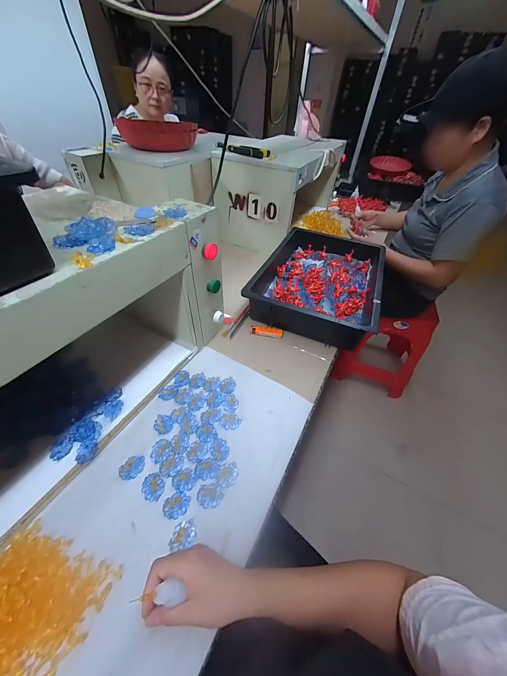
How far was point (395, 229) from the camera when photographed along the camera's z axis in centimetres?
106.6

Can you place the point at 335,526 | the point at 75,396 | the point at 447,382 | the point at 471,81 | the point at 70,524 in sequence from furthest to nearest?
the point at 447,382
the point at 335,526
the point at 471,81
the point at 75,396
the point at 70,524

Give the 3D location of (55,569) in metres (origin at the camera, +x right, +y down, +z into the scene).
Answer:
(-0.243, 0.284, 0.295)

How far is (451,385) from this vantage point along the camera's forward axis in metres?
1.485

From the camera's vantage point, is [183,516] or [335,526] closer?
[183,516]

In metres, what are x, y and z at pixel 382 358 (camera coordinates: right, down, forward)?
(0.882, 0.141, 1.653)

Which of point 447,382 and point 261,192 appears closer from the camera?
point 261,192

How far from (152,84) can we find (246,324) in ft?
4.206

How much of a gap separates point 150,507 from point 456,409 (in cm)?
181.2

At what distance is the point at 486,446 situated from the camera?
145.8cm

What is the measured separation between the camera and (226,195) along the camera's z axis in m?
0.816

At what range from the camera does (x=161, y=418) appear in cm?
43.9

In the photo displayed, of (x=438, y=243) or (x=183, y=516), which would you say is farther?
(x=438, y=243)

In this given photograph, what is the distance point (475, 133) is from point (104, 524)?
47.75 inches

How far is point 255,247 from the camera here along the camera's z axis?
89.0 cm

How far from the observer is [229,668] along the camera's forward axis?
25.5 cm

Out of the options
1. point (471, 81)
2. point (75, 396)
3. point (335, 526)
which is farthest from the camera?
point (335, 526)

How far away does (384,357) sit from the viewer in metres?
1.634

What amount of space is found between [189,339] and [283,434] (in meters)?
0.279

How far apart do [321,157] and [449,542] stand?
162.7 centimetres

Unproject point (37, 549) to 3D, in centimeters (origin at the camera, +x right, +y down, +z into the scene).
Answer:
(-27.7, 27.2, 30.9)

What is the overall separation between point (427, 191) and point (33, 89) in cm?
191.0

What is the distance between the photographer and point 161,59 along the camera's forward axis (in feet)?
3.432
